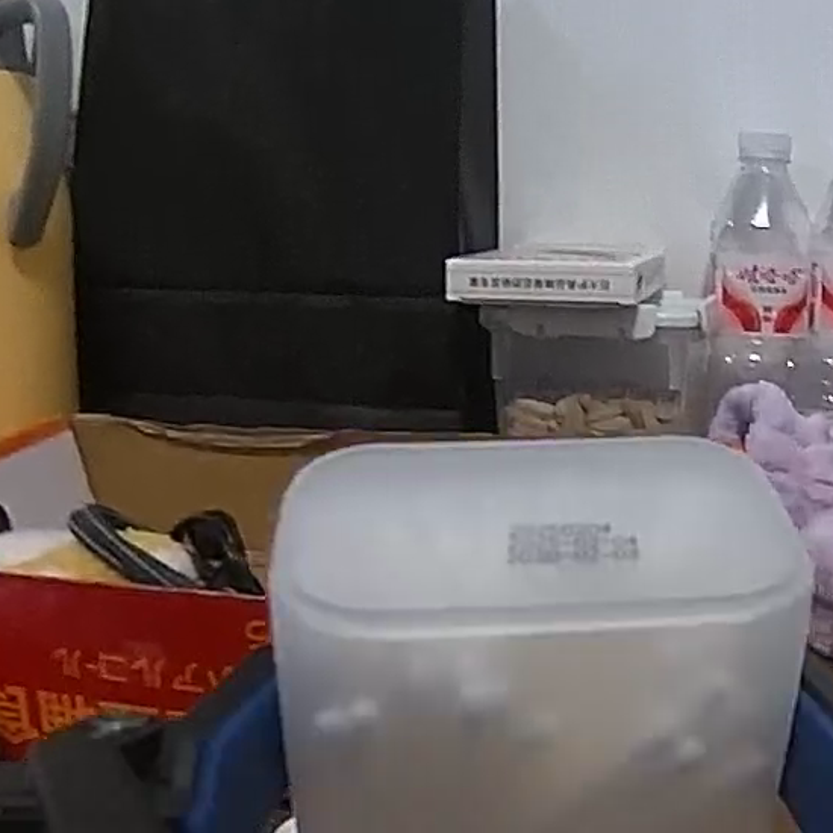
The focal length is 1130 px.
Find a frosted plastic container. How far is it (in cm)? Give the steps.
Location: (541, 689)
Endpoints: (283, 714), (795, 704)
Size in pixels = √((795 − 283)² + (714 − 704)²) = 512 px
Actual size ≈ 5.4 cm
Distance from the camera = focal length × actual size ÷ size in pixels = 1130 × 5.4 ÷ 512 = 11.9 cm
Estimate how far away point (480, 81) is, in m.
0.62
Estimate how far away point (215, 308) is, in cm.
63.7
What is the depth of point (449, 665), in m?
0.11
